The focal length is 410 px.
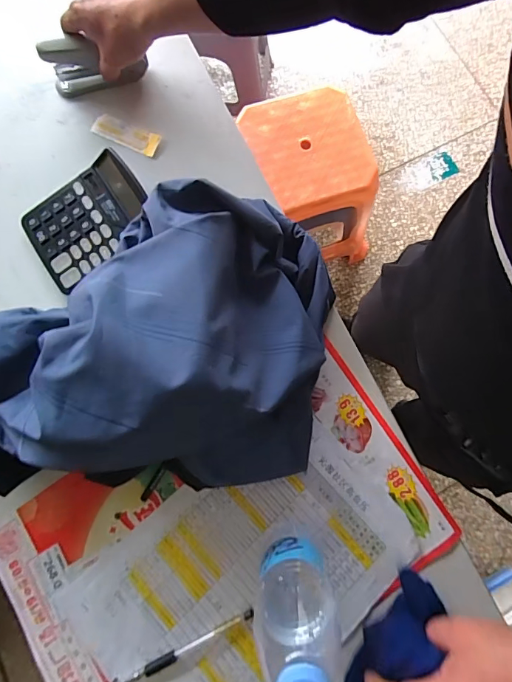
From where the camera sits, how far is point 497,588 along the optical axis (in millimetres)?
1090

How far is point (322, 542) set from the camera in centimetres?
45.9

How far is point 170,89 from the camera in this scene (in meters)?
0.503

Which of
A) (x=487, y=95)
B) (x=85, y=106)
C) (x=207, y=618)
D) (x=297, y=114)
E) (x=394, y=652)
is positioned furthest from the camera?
(x=487, y=95)

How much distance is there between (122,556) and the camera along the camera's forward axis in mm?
468

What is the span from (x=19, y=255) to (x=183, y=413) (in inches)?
12.66

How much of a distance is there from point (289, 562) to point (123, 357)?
21.0 centimetres

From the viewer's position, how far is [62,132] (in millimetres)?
508

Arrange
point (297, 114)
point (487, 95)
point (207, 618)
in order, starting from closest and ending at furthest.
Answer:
point (207, 618) → point (297, 114) → point (487, 95)

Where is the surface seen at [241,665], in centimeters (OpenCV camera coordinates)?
(-1.1, 30.6, 45.5)

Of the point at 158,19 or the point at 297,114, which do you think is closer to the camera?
the point at 158,19

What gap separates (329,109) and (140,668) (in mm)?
984

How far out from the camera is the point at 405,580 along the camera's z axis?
17.60 inches

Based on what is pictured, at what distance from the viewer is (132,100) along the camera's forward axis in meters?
0.503

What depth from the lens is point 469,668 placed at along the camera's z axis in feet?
1.172

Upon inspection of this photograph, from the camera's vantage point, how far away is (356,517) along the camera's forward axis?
0.457m

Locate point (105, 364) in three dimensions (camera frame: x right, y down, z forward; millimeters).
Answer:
(-108, 13, 313)

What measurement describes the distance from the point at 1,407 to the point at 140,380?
14.2 centimetres

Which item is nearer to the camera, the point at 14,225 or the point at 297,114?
the point at 14,225

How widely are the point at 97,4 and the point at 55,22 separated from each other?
0.844m

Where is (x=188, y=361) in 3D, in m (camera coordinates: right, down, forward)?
(-0.051, 0.011, 0.327)

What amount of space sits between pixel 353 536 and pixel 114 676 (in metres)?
0.264

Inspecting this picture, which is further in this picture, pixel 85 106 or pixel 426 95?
pixel 426 95
